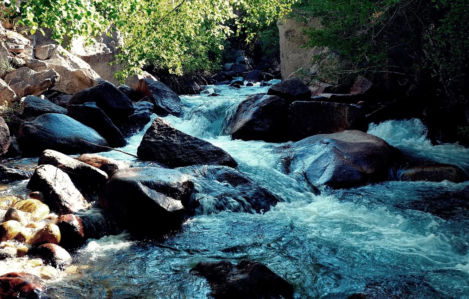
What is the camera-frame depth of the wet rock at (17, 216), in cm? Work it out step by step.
Opposite edges: (4, 217), (28, 222)
Actual size across the line of sight: about 29.5 cm
Size in pixels = sqrt((28 - 4)^2 + (222 - 217)^2) = 25 px
Focal length: about 370 px
Depth = focal length * actual size / size in pixels = 370 * 29.5 / 25 = 436.6 cm
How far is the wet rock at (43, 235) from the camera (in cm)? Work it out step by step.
Opposite edges: (26, 241), (60, 239)
Actual size across the line of sight: about 37.7 cm
Size in pixels = sqrt((60 - 26)^2 + (241 - 239)^2) = 34 px
Depth = focal length * actual size / size in pixels = 370 * 37.7 / 34 = 410.3 cm
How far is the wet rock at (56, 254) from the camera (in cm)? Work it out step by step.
Opposite edges: (42, 244), (65, 264)
Actual size across the line of sight: about 32.6 cm
Size in pixels = sqrt((65 - 42)^2 + (264 - 244)^2) = 30 px
Depth = focal length * actual size / size in pixels = 370 * 32.6 / 30 = 402.1 cm
